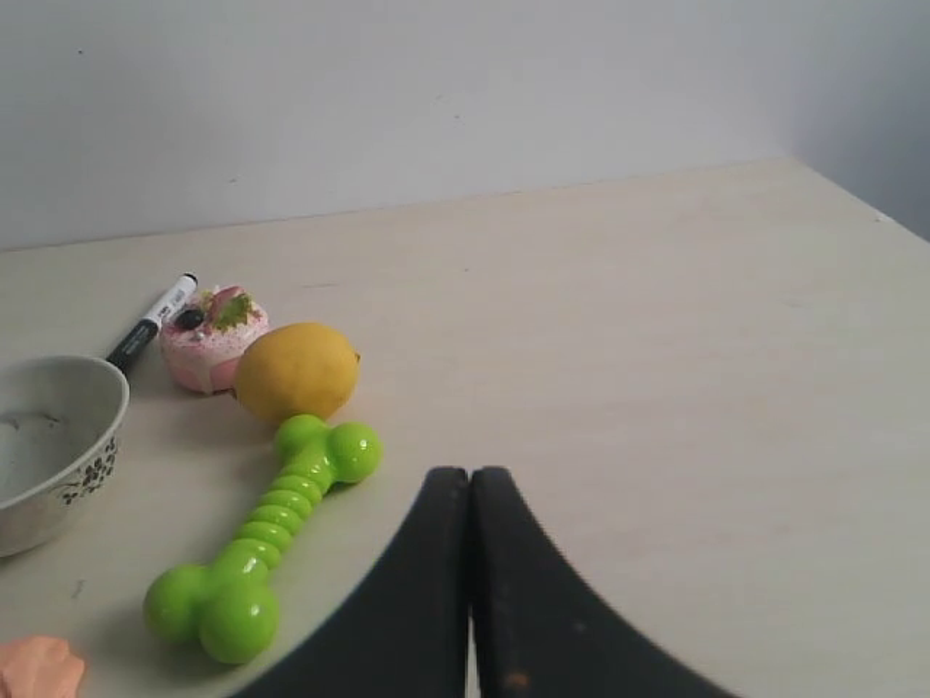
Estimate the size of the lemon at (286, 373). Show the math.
True size ≈ 6.6 cm
Opposite edges: (236, 373), (358, 373)
Size in pixels = 358 - 236 = 122 px
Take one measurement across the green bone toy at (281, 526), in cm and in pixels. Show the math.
True size ≈ 12.7 cm
Opposite edges: (188, 642), (365, 424)
Size in pixels = √((365 - 188)² + (642 - 424)²) = 281 px
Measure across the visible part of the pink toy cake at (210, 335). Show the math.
True size ≈ 7.0 cm
Opposite edges: (180, 384), (240, 288)
Size in pixels = √((240 - 180)² + (384 - 288)²) = 113 px
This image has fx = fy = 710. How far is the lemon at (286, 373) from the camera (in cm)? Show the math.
Depth = focal length · true size / size in pixels = 710 · 6.6 / 122 = 38.4 cm
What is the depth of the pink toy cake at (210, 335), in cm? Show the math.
Depth = focal length · true size / size in pixels = 710 · 7.0 / 113 = 44.0 cm
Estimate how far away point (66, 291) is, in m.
0.58
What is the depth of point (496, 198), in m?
0.68
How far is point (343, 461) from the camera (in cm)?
36.3
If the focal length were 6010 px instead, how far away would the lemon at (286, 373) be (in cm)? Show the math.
Depth = focal length · true size / size in pixels = 6010 · 6.6 / 122 = 325.1 cm
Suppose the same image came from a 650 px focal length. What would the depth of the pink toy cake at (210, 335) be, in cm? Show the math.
Depth = focal length · true size / size in pixels = 650 · 7.0 / 113 = 40.3 cm
